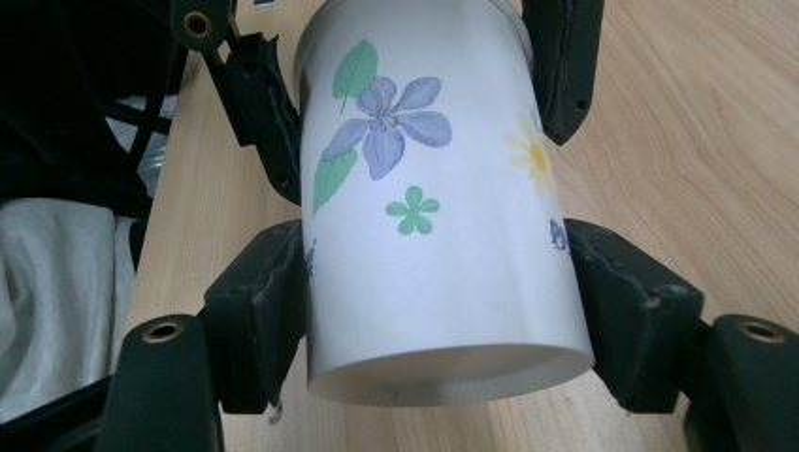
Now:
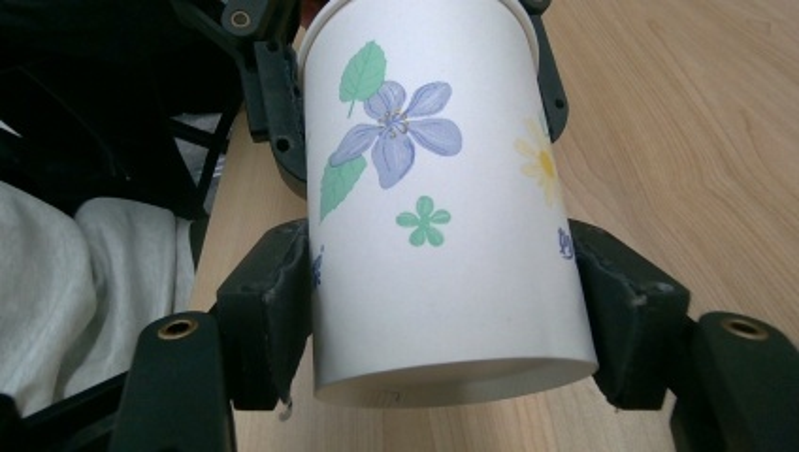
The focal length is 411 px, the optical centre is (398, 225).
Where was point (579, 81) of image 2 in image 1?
hidden
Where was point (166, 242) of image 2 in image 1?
[103, 246]
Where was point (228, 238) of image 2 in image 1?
[171, 242]
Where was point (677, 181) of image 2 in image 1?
[649, 167]
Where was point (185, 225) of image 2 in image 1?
[125, 225]
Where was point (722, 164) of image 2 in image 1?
[694, 148]
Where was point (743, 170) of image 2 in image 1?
[715, 153]
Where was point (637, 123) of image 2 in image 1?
[608, 104]
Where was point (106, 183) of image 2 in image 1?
[29, 182]
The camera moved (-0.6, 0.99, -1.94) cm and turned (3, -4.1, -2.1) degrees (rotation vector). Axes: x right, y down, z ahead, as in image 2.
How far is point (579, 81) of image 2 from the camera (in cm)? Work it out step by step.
Match in image 1: hidden, so can't triangulate
Estimated depth ≈ 29.3 cm
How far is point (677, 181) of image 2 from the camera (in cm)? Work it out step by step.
Match in image 1: (649, 167)
Lens distortion: small
Without the rotation = (649, 167) rotated by (-3, 4.1, 2.1) degrees = (691, 197)
Parallax in y = 197 − 181 = 16 px
Pixels from centre = 197 − 225 = -28 px
Depth = (focal length × move down − pixels from centre × move ahead) / parallax = (411 × 0.99 − (-28) × (-1.94)) / 16 = (406.89 − 54.32) / 16 = 352.57 / 16 = 22.0 cm
